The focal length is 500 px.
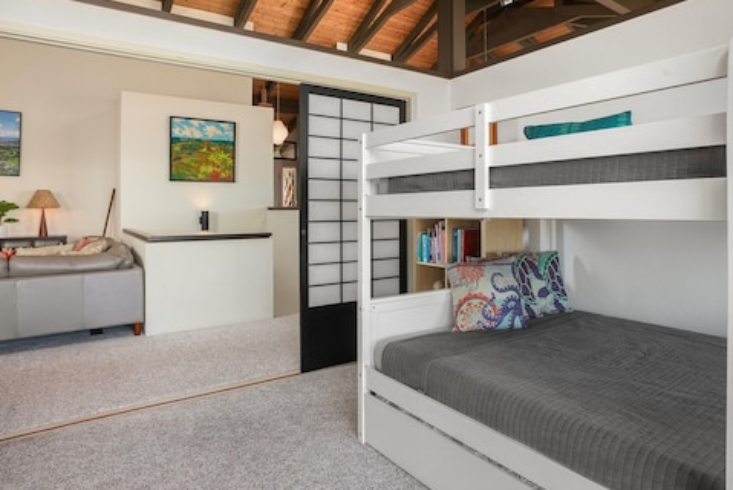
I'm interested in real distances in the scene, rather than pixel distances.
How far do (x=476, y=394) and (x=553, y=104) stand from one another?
98cm

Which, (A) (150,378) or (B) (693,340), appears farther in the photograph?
(A) (150,378)

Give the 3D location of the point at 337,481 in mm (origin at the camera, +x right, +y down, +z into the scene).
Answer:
(-107, 926, 2025)

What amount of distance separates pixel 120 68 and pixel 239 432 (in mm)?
5801

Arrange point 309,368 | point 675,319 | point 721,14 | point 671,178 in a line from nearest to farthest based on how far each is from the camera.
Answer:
point 671,178
point 721,14
point 675,319
point 309,368

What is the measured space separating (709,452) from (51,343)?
4.63 metres

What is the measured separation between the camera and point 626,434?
50.2 inches

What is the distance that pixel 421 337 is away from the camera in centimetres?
227

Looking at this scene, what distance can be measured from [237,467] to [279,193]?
8.75m

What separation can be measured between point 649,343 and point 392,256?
2115 mm

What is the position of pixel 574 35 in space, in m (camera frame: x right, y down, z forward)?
(1.18, -1.19, 2.68)

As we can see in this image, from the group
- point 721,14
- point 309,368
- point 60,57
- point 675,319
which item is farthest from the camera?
point 60,57

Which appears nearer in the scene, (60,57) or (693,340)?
(693,340)

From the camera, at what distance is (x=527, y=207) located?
1.52 m

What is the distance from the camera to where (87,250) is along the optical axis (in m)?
5.21

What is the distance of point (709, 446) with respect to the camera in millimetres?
1193

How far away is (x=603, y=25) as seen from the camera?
2518 mm

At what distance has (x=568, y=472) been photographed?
1.37 metres

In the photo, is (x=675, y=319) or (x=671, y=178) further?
(x=675, y=319)

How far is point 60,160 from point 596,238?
6.79 meters

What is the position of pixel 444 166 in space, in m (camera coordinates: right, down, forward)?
(0.30, -0.30, 1.84)

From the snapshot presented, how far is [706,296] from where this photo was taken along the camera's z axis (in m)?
2.25

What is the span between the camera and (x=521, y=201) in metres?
1.54
